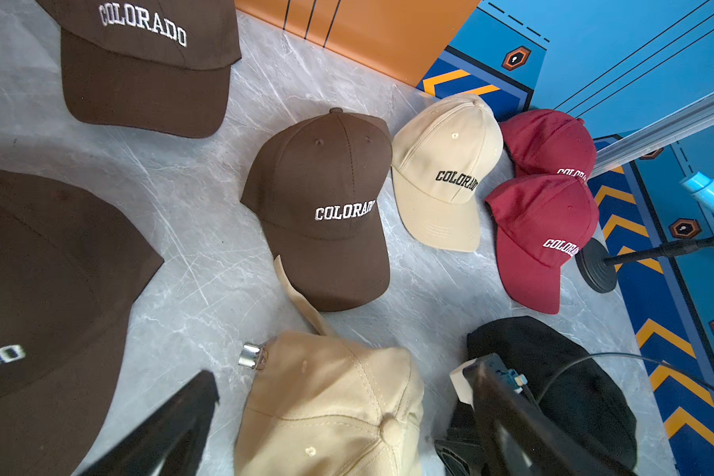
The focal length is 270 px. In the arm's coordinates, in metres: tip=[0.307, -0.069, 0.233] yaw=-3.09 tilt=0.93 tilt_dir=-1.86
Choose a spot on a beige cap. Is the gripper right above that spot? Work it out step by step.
Beige cap: pixel (449, 144)
Where the gripper would land: (267, 362)
Error right in the picture ≈ 0.220 m
Error up in the picture ≈ 0.267 m
Picture right, in the arm's axes = (cos(yaw), sin(yaw)) = (cos(-3.09), sin(-3.09)) = (-0.999, -0.052)
Picture up, in the arm's axes = (-sin(yaw), cos(yaw)) = (0.052, -0.999)
Move = error right * picture right + error up * picture up = 0.220 * (-0.999, -0.052) + 0.267 * (0.052, -0.999) = (-0.206, -0.278) m
New position = tip + move = (0.307, -0.069) + (-0.206, -0.278) = (0.101, -0.347) m
Length of the move = sqrt((-0.206)^2 + (-0.278)^2) = 0.346 m
Lined up (within 0.02 m)? 0.346 >= 0.02, so no
